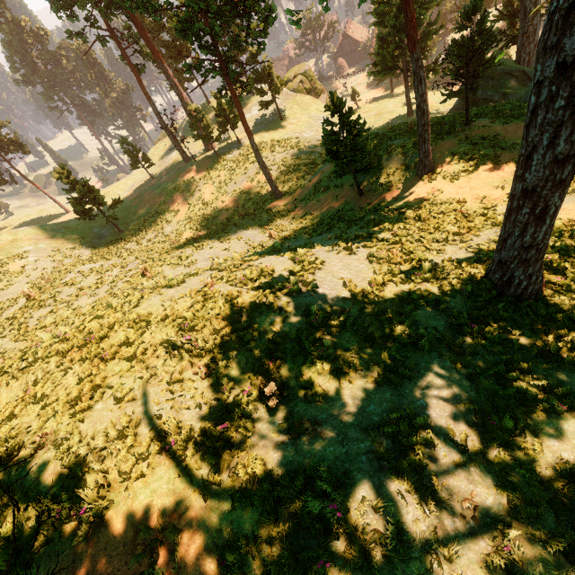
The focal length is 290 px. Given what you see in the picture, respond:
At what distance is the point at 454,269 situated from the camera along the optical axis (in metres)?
9.12

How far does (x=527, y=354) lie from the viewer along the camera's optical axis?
652 centimetres

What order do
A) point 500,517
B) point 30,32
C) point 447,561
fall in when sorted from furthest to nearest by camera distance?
point 30,32
point 500,517
point 447,561

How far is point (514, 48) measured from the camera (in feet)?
176

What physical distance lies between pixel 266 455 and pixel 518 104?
89.0 ft

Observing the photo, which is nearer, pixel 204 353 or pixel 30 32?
pixel 204 353

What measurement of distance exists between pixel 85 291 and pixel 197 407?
1738 cm

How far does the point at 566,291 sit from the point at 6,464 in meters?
13.3

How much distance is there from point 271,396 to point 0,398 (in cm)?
717

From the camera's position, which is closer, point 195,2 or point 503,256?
point 503,256

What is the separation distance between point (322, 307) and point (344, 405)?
305cm

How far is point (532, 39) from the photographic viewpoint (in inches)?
1000

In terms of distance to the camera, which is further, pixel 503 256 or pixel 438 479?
pixel 503 256

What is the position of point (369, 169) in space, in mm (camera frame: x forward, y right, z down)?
(17438, 4986, -7166)

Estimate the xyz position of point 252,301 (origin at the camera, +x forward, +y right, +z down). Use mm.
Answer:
(8031, -966, 389)

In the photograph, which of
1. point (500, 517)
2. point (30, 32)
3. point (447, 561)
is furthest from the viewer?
point (30, 32)

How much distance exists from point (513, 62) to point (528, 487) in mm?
37227

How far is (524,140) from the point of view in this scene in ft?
17.6

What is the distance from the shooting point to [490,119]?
1769 cm

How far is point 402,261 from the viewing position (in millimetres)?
10047

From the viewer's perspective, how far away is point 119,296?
16.2 metres

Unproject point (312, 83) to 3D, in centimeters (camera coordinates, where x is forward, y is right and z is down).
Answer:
(4600, 395, -3270)

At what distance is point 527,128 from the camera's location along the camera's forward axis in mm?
5199
